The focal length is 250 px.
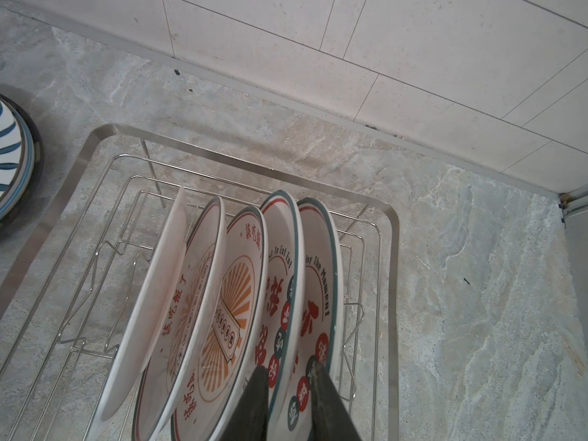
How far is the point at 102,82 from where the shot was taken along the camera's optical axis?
368 mm

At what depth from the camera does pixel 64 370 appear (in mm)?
242

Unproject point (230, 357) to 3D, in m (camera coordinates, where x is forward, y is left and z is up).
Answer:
(0.145, 0.039, -0.078)

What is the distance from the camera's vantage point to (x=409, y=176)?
43.5cm

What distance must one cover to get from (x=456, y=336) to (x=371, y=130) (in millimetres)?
332

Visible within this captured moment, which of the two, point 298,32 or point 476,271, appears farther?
point 476,271

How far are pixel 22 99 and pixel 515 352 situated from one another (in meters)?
0.769

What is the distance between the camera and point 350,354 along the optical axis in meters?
0.310

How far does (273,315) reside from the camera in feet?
0.476

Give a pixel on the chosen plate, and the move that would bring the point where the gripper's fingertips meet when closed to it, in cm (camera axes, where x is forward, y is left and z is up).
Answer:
[282, 275], offset (6.0, 0.5, 2.3)

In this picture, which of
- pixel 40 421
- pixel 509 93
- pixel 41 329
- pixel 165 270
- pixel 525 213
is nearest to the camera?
pixel 165 270

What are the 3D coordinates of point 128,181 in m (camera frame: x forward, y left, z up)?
(0.324, 0.220, 0.048)

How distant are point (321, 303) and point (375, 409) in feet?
0.802

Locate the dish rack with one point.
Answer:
[234,162]

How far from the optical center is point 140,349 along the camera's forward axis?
127 mm

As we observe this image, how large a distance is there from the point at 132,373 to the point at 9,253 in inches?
11.24

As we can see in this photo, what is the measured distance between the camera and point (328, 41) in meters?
0.365

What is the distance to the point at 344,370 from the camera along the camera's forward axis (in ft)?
0.988

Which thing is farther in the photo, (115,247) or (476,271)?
(476,271)
